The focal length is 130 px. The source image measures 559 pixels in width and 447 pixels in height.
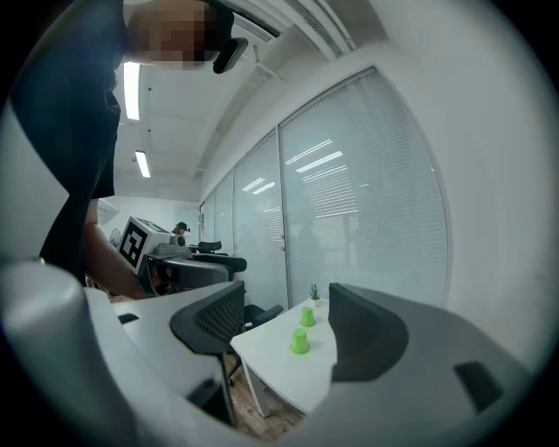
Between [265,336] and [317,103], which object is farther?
[317,103]

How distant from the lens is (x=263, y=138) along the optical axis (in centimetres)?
143.5

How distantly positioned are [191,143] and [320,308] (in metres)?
3.776

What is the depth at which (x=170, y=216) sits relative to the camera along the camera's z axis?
335.3cm

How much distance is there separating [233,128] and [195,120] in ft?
2.678

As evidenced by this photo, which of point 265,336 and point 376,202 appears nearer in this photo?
point 265,336

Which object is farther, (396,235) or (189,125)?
(189,125)

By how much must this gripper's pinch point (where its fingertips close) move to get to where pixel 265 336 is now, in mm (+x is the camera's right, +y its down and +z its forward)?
(-66, 445, 345)

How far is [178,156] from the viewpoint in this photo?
277.9cm

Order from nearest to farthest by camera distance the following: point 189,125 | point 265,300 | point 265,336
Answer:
1. point 265,336
2. point 265,300
3. point 189,125

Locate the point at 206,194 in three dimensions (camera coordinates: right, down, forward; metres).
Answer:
(-2.013, -0.680, 3.203)

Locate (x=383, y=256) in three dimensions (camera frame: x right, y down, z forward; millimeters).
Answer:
(535, 194, 589)

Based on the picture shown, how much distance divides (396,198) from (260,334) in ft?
3.017

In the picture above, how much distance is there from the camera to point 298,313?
0.623m

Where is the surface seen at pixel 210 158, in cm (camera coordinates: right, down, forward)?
(-199.5, -171.9, 324.2)

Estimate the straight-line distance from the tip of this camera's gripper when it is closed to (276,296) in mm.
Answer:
1208

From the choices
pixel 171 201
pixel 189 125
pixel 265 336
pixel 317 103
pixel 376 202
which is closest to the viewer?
pixel 265 336

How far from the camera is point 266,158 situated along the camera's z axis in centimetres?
134.0

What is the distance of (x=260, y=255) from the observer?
1.309 metres

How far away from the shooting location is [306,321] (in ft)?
1.673

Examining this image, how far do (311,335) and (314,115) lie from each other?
4.767 ft

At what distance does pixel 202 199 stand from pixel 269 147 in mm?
3270

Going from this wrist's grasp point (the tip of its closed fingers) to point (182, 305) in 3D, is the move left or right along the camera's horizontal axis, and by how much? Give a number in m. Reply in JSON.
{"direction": "left", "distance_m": 0.043}

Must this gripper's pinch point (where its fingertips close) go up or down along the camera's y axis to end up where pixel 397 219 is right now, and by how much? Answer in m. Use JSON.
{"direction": "up", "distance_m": 0.054}

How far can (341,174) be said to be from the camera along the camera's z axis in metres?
0.771

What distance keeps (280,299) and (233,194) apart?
1554mm

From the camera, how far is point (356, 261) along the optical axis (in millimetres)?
686
